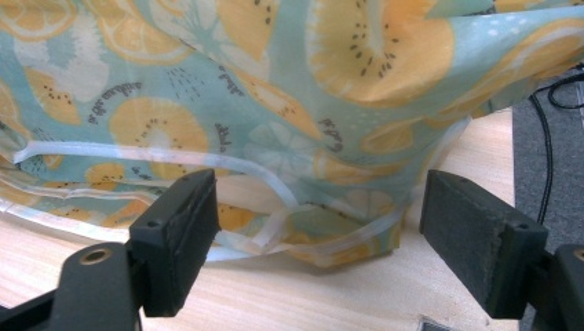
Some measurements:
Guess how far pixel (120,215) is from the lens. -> 17.2 cm
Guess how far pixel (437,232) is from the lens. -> 9.4 cm
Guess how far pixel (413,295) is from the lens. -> 14.5 cm
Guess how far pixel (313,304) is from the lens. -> 14.6 cm
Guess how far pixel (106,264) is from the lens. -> 6.0 cm
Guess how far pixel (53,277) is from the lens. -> 16.2 cm
